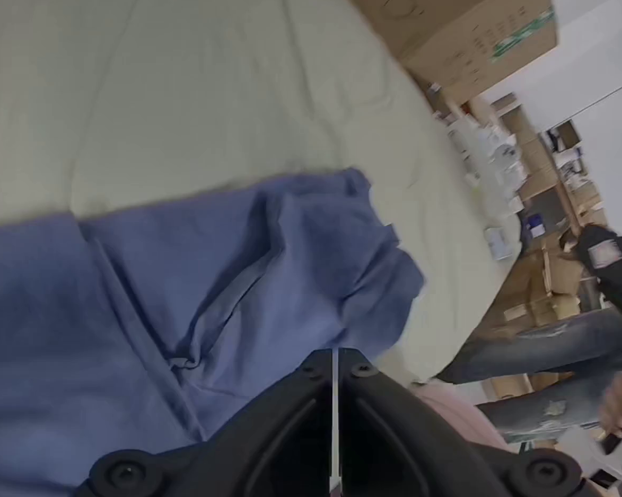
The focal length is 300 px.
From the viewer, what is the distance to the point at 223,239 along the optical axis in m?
0.201

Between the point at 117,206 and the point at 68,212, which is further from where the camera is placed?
the point at 117,206

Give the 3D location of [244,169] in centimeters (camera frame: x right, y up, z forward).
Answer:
(-5.4, 6.2, 23.3)

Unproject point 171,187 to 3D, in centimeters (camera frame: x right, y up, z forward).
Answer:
(-9.5, 3.9, 18.7)

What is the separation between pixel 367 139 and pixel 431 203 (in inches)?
6.48

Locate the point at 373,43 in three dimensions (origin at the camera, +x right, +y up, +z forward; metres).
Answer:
(0.145, 0.504, 0.615)

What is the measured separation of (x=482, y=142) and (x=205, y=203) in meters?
0.775

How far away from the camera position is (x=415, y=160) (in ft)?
1.598

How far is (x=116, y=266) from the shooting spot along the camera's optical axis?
0.493 ft

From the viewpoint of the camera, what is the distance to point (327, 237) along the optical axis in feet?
0.846

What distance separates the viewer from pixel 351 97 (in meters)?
0.405

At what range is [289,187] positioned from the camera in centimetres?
25.3

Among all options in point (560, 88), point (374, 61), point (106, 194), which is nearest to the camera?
point (106, 194)

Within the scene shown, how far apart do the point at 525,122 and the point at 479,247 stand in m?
1.406

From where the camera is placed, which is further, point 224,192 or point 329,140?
point 329,140

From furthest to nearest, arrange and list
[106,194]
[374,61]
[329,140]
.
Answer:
[374,61] > [329,140] > [106,194]

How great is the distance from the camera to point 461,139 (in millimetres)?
672

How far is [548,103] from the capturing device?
190.5 centimetres

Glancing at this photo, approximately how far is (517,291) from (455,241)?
3.639 ft

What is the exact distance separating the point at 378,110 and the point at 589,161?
2.910 metres

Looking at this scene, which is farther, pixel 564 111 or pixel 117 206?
pixel 564 111

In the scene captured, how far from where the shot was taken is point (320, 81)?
36.3 cm

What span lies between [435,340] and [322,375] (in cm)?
31.1
